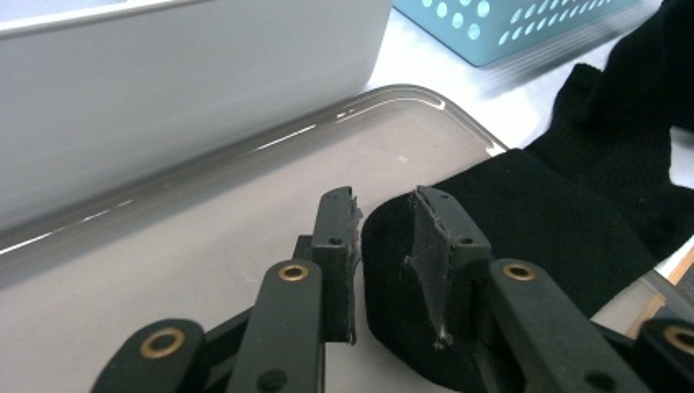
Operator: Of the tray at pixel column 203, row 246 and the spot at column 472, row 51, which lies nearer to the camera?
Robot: the tray at pixel column 203, row 246
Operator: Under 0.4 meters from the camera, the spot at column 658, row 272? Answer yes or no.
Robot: yes
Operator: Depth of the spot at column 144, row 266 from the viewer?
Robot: ~0.137 meters
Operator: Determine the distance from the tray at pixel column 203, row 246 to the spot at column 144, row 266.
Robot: ~0.022 meters
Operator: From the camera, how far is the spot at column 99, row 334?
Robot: ~0.122 meters
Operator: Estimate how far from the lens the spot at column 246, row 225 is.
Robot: ~0.154 meters
